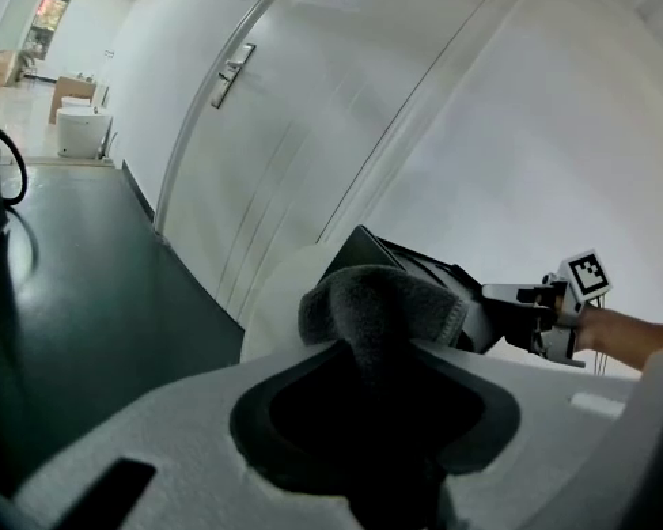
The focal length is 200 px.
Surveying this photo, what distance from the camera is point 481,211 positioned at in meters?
0.47

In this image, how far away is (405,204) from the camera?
56.1 centimetres

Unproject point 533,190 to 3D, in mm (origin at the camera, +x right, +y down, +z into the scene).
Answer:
(577, -206, 392)

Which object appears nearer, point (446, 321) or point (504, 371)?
point (504, 371)

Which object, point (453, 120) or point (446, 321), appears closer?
point (446, 321)

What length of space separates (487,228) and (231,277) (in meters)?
1.02

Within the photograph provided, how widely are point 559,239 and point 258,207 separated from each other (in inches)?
41.70

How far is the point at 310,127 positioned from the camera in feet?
2.06

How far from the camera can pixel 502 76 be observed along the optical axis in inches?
13.11

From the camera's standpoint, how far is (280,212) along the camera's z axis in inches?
29.40

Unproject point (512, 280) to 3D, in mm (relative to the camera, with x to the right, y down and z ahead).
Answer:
(539, 63, 473)

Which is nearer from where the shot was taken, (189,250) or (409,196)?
(409,196)

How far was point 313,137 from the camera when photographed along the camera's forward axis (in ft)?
2.07

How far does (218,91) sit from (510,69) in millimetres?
1222

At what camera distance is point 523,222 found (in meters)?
0.43

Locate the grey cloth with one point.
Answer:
[379, 303]

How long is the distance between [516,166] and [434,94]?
33.7 centimetres

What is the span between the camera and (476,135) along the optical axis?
0.42 metres
